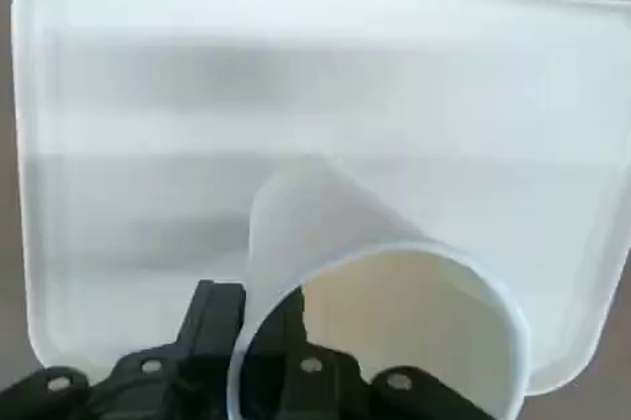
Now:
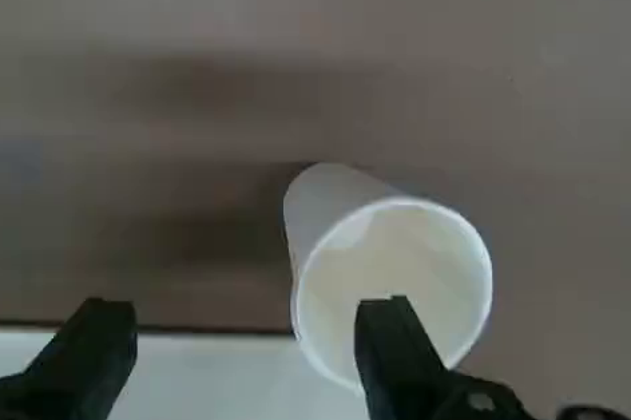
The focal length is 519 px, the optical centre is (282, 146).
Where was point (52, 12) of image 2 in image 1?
out of view
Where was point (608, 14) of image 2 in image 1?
out of view
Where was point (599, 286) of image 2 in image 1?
out of view
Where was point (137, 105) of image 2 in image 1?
out of view
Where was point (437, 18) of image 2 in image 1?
out of view
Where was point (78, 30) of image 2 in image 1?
out of view
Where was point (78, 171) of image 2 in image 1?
out of view
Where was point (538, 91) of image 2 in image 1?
out of view
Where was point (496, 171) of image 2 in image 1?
out of view
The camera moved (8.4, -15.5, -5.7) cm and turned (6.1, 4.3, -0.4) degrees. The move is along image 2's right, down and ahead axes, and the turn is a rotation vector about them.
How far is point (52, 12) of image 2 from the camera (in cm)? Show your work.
Same point in image 1: out of view, so can't triangulate
Estimated depth ~ 25.2 cm
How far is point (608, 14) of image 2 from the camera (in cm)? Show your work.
Same point in image 1: out of view, so can't triangulate
Estimated depth ~ 29.5 cm
